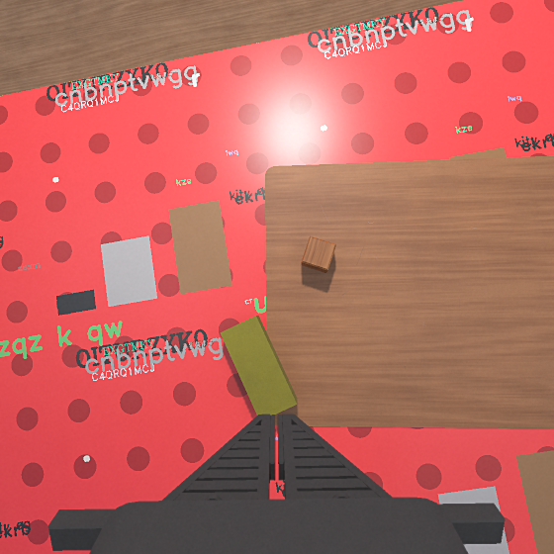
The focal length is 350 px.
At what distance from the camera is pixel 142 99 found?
0.34m

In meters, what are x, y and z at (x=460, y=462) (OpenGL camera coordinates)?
(0.157, -0.159, -0.298)

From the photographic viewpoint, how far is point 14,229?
1.121ft

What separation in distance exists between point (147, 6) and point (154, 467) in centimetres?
123.1

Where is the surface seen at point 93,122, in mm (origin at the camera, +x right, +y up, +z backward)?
(-182, 154, -346)

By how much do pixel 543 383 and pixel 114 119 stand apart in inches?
18.25

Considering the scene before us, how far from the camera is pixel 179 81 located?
1.128 ft

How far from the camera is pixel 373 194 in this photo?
1.054 feet

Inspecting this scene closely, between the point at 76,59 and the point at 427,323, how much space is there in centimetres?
122.4

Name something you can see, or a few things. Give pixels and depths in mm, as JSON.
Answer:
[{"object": "cube", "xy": [318, 254], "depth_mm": 296}, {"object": "block", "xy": [259, 367], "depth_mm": 295}]

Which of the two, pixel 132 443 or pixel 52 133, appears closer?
pixel 132 443

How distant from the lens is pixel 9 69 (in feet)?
3.40

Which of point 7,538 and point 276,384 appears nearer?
point 276,384

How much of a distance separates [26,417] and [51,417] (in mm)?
25

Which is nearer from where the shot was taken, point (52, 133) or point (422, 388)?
point (422, 388)

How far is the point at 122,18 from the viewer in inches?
40.43

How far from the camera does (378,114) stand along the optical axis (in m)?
0.33

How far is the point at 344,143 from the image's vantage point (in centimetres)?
32.8
